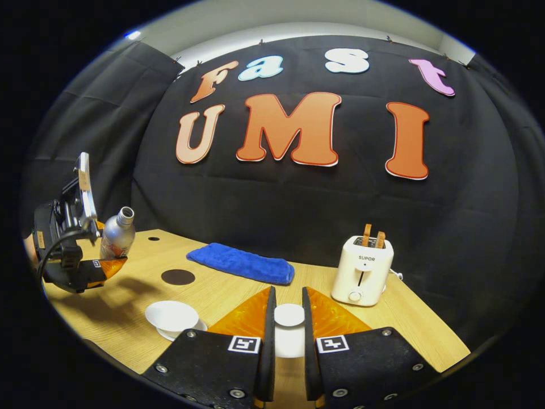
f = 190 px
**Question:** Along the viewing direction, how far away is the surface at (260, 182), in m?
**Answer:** Approximately 0.626 metres.

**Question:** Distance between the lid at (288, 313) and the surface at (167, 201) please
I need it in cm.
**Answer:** Approximately 89.8 centimetres.

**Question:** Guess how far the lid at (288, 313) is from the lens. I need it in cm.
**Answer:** Approximately 10.3 centimetres.

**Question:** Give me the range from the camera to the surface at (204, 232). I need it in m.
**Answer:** Approximately 0.741 metres.

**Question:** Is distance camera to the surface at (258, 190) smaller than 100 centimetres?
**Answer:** Yes.

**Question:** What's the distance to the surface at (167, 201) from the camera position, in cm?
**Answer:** Approximately 80.9 centimetres.

